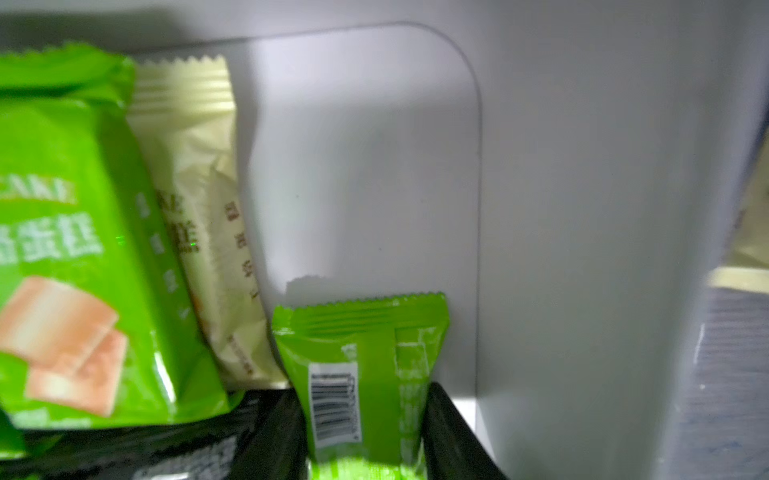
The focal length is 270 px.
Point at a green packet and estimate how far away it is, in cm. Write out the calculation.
Location: (108, 361)
Opposite edges: (93, 47), (116, 426)
Size in the image = √((116 − 93)² + (426 − 47)²) = 380 px
Actual size ≈ 7.6 cm
Distance = focal length × actual size / size in the image = 270 × 7.6 / 380 = 5.4 cm
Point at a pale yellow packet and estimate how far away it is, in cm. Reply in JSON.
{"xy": [182, 111], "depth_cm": 6.0}
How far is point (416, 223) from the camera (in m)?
0.08
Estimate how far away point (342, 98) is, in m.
0.07
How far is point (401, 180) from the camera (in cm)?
7.8
